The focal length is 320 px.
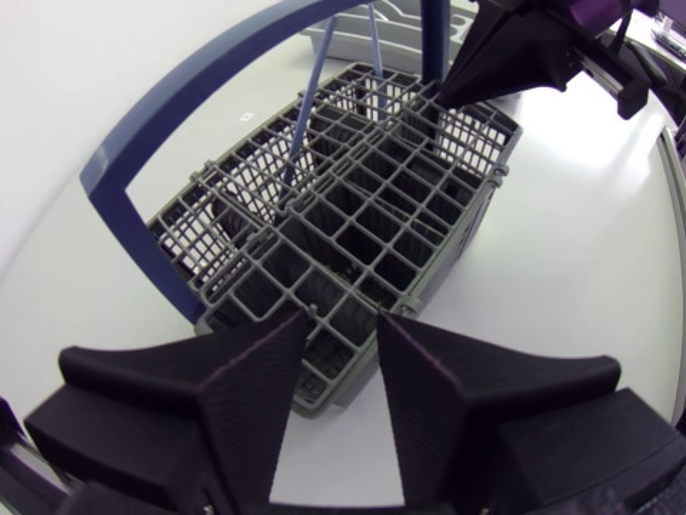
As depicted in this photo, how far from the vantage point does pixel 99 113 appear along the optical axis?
1.336 ft

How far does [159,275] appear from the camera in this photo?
0.114m

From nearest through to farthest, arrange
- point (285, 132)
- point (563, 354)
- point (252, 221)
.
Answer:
point (252, 221), point (285, 132), point (563, 354)

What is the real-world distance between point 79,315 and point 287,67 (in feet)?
1.554

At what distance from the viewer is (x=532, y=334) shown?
23.4 centimetres

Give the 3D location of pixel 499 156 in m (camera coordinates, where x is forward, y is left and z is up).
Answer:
(0.171, -0.094, 0.059)

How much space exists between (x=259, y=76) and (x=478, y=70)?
0.419 meters

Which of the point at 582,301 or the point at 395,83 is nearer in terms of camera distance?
the point at 395,83

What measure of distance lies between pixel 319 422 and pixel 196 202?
17.6cm

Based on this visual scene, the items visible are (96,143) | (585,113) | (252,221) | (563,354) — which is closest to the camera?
(252,221)

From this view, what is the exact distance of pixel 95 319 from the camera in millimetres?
273

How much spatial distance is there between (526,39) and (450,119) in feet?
0.252

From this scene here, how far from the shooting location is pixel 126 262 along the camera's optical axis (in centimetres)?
30.4

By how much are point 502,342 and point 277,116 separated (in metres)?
0.242

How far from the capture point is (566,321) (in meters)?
0.234

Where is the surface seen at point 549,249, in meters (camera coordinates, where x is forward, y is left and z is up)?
(0.268, -0.200, 0.004)

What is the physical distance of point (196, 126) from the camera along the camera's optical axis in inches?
16.04

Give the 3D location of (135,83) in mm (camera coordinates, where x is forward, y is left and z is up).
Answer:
(444, 388, 311)

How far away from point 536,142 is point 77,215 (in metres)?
0.637

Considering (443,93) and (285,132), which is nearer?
(443,93)

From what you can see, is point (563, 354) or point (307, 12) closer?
point (307, 12)

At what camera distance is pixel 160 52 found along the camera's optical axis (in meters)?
0.455

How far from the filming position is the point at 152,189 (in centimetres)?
35.4
